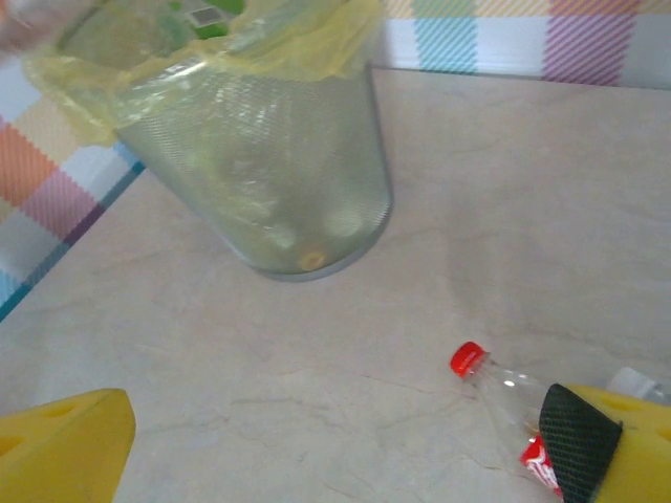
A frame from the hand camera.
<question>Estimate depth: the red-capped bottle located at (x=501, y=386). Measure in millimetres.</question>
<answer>349</answer>
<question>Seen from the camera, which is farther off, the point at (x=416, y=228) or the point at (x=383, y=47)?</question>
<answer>point at (x=383, y=47)</answer>
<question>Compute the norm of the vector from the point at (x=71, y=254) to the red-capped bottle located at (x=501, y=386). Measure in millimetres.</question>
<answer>632</answer>
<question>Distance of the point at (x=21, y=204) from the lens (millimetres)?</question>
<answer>626</answer>
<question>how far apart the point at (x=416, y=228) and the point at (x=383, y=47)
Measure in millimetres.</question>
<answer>337</answer>
